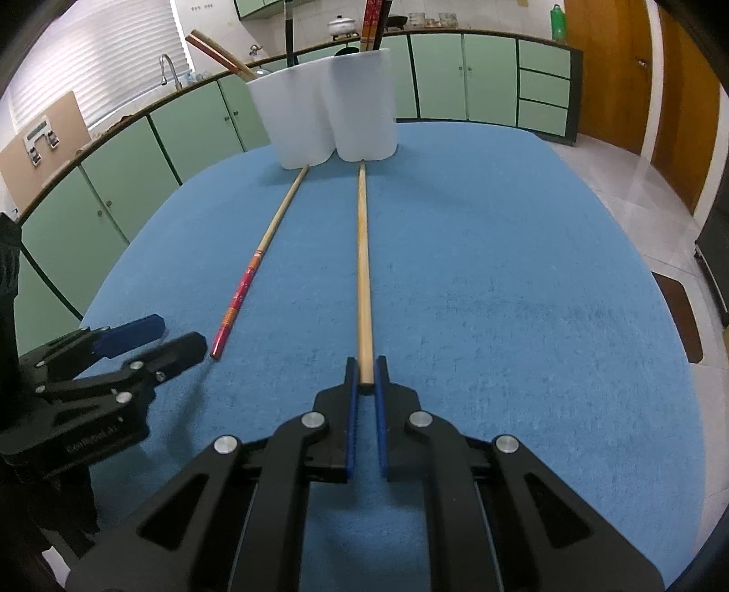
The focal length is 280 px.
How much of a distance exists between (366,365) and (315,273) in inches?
3.09

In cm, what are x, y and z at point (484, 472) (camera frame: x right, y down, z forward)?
(3.2, 4.7, 6.0)

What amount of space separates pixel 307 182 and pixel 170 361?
0.222 metres

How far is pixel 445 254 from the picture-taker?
0.172 meters

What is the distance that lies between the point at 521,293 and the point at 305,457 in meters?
0.140

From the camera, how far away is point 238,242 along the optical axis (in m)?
0.225

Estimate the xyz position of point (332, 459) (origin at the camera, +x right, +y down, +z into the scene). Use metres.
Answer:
(-0.008, 0.042, 0.064)

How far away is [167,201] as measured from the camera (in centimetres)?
36.4

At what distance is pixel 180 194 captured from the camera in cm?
36.7

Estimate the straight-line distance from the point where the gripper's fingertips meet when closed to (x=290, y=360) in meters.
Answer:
0.042

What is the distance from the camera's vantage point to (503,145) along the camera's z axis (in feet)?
0.906

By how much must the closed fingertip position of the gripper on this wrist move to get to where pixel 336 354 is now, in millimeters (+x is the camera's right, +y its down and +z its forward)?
(-15, -7, 11)

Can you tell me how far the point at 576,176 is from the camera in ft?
0.718

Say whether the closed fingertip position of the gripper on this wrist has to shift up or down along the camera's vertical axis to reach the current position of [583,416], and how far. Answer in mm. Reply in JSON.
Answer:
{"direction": "down", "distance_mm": 20}

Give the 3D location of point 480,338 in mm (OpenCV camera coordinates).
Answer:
(58, 20, 132)

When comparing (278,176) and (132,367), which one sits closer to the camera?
(132,367)

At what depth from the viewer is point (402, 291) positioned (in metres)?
0.159

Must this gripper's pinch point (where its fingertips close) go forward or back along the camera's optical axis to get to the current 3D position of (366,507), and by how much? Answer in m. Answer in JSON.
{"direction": "back", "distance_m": 0.038}

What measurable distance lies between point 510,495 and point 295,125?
327 millimetres

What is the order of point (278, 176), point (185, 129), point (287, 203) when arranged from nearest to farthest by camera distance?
1. point (287, 203)
2. point (278, 176)
3. point (185, 129)

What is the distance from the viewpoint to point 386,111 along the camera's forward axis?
23.7 centimetres

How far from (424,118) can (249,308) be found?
2.136m

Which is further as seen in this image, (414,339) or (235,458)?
(414,339)

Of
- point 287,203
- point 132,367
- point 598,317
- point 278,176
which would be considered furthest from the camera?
point 278,176

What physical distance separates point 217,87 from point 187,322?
5.639ft

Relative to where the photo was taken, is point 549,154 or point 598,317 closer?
point 598,317

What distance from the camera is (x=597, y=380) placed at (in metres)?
0.101
